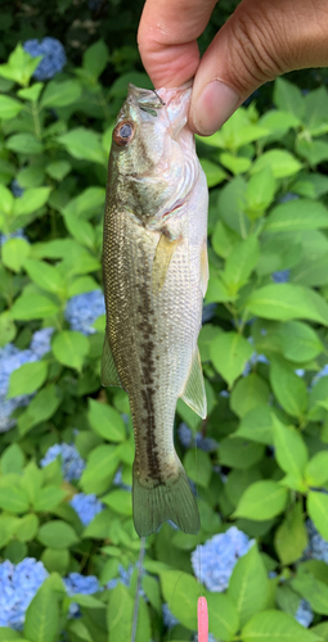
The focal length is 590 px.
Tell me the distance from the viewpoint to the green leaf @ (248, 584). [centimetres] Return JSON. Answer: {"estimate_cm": 90.2}
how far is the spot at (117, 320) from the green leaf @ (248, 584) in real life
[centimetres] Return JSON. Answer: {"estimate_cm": 45.8}
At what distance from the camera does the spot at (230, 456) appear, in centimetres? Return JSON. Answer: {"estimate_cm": 117.9}
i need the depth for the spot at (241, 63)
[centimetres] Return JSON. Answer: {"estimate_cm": 80.9}
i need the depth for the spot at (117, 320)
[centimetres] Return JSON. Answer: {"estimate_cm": 80.6}
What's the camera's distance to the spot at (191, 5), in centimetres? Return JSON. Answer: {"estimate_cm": 74.1}
